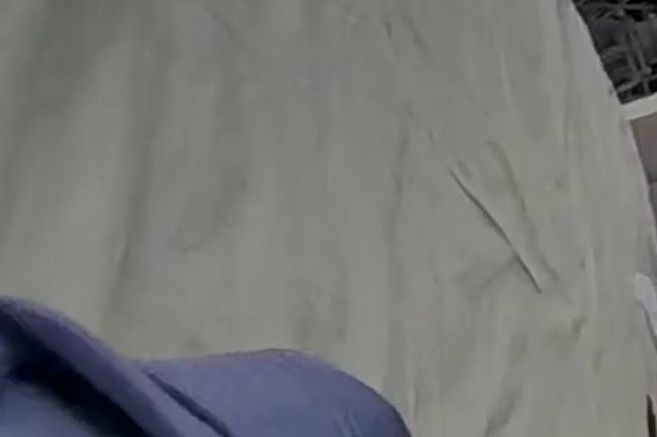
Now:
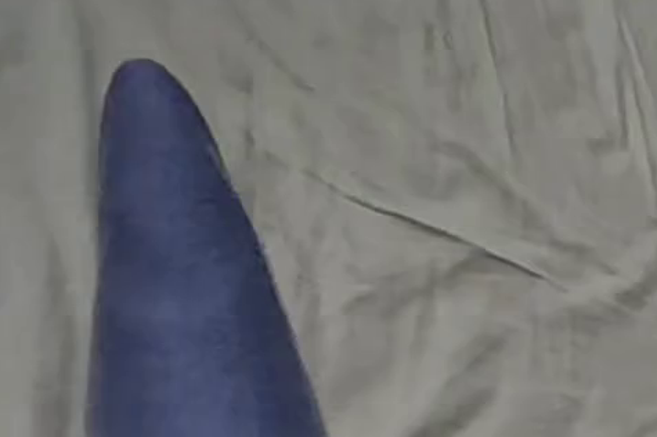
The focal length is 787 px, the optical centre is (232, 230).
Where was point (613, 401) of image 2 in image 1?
[568, 419]
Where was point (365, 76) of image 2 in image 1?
[448, 55]
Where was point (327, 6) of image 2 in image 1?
out of view
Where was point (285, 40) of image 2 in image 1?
out of view
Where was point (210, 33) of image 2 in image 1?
out of view
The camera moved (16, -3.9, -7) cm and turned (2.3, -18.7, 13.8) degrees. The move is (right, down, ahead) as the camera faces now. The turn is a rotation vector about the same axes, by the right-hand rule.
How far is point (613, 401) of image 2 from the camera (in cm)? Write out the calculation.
Same point in image 1: (568, 419)
Lens distortion: too large to triangulate
Estimated depth ≈ 46.6 cm
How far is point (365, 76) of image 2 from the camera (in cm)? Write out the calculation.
Same point in image 1: (448, 55)
Lens distortion: too large to triangulate
Estimated depth ≈ 46.7 cm
